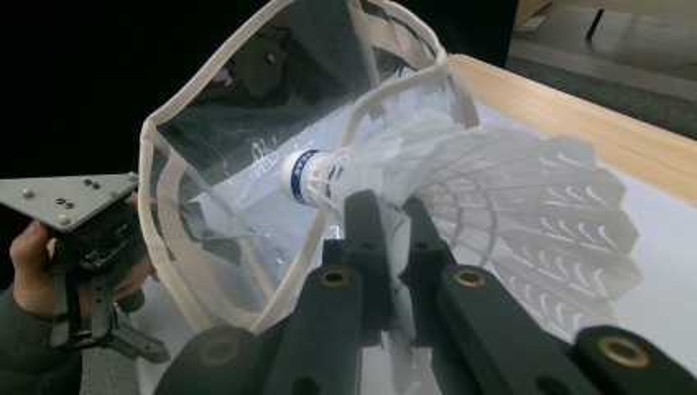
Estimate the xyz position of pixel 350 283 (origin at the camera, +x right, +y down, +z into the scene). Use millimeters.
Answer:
(1, 17, 69)

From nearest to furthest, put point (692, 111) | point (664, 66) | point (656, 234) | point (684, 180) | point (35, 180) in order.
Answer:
1. point (35, 180)
2. point (656, 234)
3. point (684, 180)
4. point (692, 111)
5. point (664, 66)

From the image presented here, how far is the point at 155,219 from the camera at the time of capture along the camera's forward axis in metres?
0.25

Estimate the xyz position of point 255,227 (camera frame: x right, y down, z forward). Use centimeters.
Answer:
(-10.9, 3.7, 42.2)

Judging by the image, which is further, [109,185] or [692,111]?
[692,111]

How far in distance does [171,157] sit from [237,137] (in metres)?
0.10

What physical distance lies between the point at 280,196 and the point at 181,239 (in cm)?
18.7

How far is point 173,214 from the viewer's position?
0.910 ft

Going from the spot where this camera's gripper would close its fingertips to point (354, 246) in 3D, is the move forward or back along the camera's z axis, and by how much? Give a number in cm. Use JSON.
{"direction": "back", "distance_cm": 3.2}

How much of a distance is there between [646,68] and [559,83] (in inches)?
12.53

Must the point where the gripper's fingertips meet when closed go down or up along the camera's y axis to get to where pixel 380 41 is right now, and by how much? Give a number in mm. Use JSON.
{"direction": "up", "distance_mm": 151}

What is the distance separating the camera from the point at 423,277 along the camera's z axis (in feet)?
0.25

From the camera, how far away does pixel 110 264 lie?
0.28 m

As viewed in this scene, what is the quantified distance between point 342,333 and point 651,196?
39.6cm

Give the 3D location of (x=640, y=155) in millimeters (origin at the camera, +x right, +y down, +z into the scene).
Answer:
(319, -45, 386)

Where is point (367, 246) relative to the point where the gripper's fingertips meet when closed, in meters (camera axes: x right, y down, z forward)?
(-0.004, 0.005, -0.030)

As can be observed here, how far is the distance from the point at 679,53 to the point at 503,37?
0.80 metres

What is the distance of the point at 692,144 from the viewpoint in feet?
1.24

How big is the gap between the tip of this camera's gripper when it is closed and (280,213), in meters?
0.33

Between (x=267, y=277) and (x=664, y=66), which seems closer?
(x=267, y=277)

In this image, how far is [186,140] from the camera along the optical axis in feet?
1.05

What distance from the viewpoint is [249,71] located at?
1.122 feet

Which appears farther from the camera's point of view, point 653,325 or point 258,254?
point 258,254

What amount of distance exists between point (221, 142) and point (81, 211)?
15.1 centimetres

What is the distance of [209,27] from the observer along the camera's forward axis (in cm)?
87.8

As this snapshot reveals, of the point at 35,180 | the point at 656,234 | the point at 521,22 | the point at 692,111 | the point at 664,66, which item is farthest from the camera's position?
the point at 521,22

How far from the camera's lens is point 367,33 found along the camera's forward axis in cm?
34.6
